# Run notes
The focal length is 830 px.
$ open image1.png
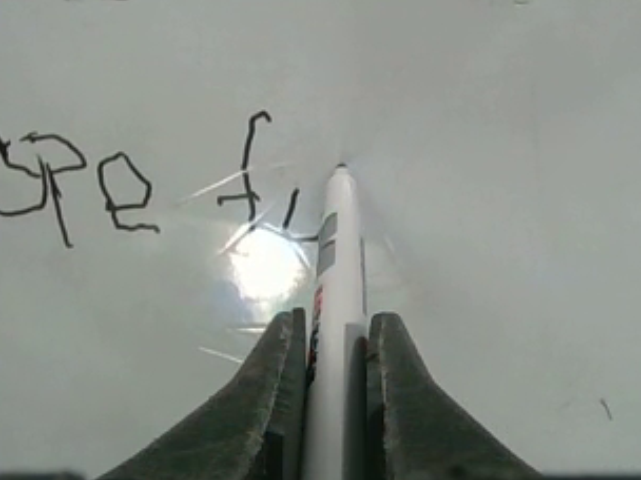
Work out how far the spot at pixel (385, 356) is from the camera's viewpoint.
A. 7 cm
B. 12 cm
B. 12 cm
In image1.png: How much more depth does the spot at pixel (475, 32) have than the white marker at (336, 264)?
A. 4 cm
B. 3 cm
A. 4 cm
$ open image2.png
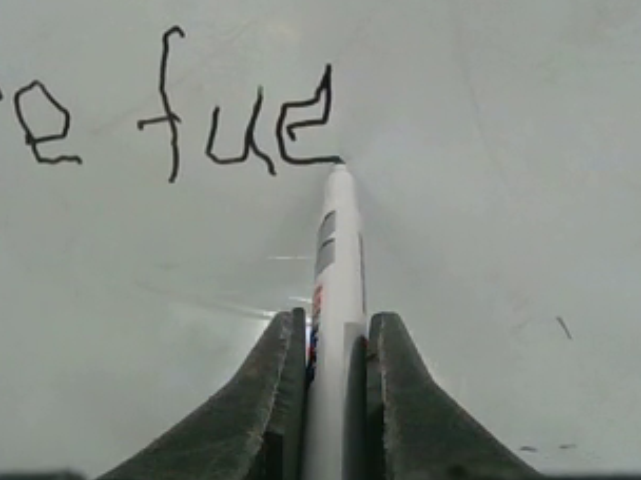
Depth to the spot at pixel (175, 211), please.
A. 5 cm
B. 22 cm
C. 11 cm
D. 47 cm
B. 22 cm
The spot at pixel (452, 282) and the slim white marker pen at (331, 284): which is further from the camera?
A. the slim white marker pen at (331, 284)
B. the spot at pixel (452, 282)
B. the spot at pixel (452, 282)
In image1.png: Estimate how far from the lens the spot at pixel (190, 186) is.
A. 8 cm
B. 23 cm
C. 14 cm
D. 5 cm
B. 23 cm
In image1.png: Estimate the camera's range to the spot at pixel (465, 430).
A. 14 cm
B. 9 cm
B. 9 cm
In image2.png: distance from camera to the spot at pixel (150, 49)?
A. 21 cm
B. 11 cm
A. 21 cm
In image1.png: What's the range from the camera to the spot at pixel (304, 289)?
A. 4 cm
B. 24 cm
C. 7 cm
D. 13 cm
B. 24 cm
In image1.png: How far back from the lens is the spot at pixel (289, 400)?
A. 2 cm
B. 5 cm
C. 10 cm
C. 10 cm
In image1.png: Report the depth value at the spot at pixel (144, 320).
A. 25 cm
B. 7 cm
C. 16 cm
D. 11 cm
A. 25 cm
